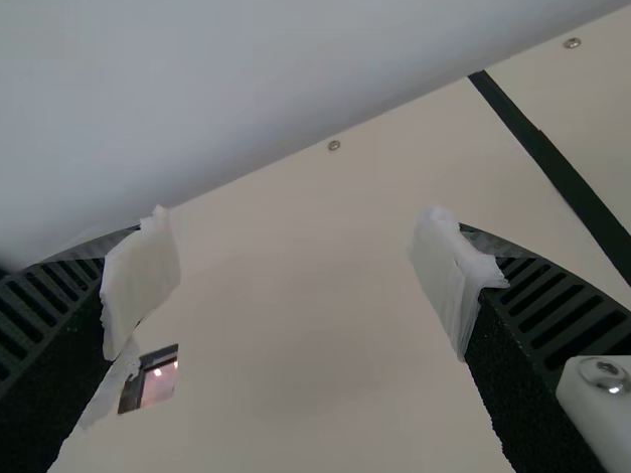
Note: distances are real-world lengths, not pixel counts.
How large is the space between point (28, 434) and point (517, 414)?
8.7 centimetres

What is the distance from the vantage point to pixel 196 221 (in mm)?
463

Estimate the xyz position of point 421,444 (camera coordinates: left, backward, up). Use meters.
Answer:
(-0.066, -0.244, -0.130)

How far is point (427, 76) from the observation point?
1.469ft

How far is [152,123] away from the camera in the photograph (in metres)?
0.458

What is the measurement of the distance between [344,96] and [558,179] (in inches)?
9.72

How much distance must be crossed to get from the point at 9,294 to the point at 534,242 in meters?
0.304

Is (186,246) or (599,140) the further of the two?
(186,246)

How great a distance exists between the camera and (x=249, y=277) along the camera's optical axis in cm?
38.1

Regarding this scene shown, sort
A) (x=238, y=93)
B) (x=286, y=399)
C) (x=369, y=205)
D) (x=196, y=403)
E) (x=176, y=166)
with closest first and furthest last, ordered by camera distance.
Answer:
(x=286, y=399)
(x=196, y=403)
(x=369, y=205)
(x=238, y=93)
(x=176, y=166)

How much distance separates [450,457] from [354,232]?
0.189 m

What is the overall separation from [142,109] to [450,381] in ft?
1.364

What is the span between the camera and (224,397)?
1.048 ft

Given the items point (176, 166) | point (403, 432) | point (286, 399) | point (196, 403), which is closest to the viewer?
point (403, 432)

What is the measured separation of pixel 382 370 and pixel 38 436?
0.240 metres

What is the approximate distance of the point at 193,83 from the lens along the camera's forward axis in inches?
16.88

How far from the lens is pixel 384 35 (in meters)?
0.413

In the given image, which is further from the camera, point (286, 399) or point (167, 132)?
point (167, 132)

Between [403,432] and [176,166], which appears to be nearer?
[403,432]

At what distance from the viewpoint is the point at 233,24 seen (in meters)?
0.390

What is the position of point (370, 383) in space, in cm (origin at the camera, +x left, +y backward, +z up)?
(-3.9, -27.8, -10.4)

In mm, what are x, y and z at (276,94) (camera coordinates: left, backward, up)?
(45, -447, 161)

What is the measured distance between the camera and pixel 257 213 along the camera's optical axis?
0.427m
